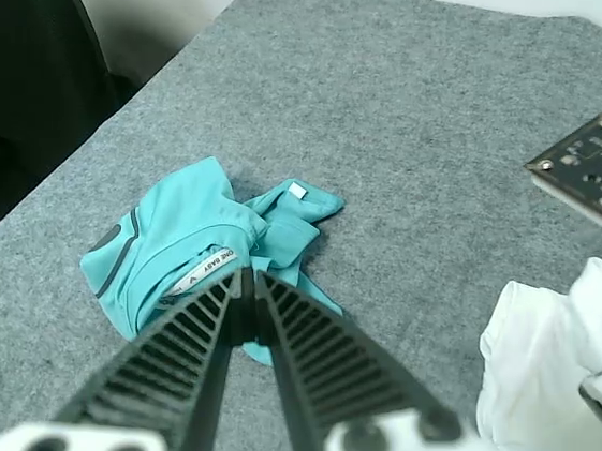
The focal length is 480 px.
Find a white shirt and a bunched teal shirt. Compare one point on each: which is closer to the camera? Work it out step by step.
White shirt: at (553, 352), depth ≈ 28.2 cm
Bunched teal shirt: at (189, 246), depth ≈ 34.5 cm
Depths: 28.2 < 34.5
Closer: white shirt
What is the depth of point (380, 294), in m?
0.347
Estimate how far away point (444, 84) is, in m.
0.455
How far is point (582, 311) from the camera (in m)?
0.236
